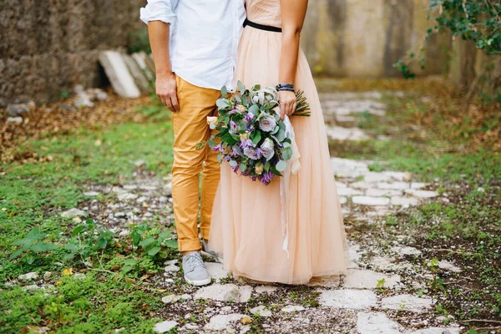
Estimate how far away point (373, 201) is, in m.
4.211
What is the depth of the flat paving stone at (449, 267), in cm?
298.0
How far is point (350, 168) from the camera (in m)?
5.133
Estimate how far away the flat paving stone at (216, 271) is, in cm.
298.5
